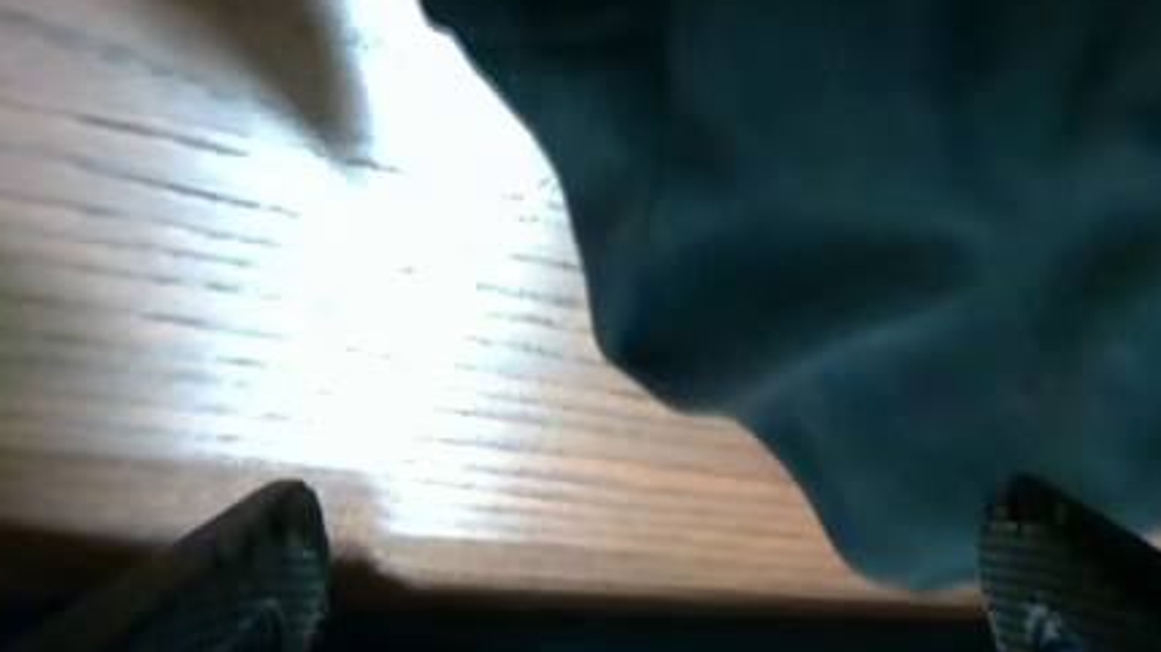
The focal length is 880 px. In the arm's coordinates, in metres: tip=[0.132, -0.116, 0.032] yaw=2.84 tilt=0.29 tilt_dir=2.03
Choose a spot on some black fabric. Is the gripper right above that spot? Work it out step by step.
Black fabric: pixel (983, 22)
Going straight down, the gripper lands at: (588, 257)
Error right in the picture ≈ 0.053 m
Error up in the picture ≈ 0.033 m
Picture right, in the arm's axes = (cos(yaw), sin(yaw)) = (cos(2.84), sin(2.84)) = (-0.955, 0.297)
Picture up, in the arm's axes = (-sin(yaw), cos(yaw)) = (-0.297, -0.955)
Move = error right × picture right + error up × picture up = 0.053 × (-0.955, 0.297) + 0.033 × (-0.297, -0.955) = (-0.060, -0.016) m
Goal = tip + move = (0.132, -0.116) + (-0.060, -0.016) = (0.072, -0.132) m
Length of the move = √((-0.060)² + (-0.016)²) = 0.062 m
Lined up (within 0.02 m)? 0.062 ≥ 0.02, so no
